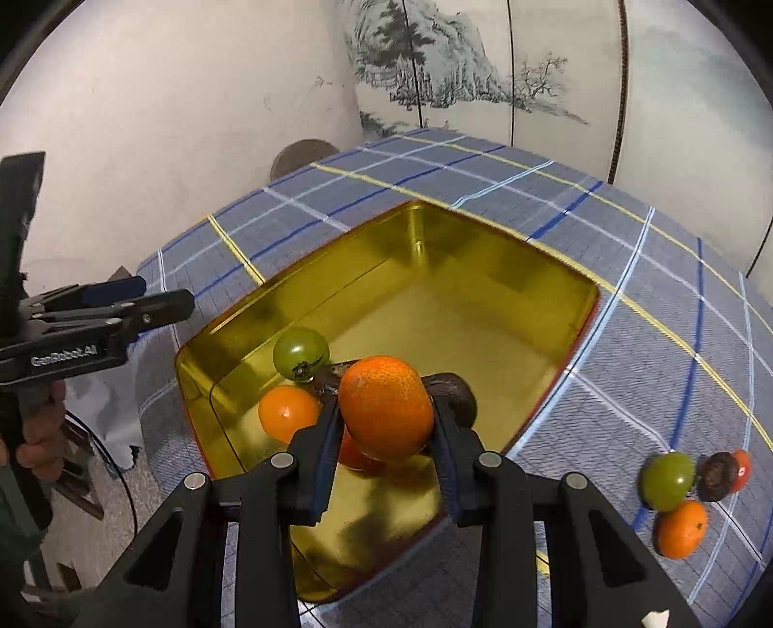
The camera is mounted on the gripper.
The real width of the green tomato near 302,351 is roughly 4 centimeters.
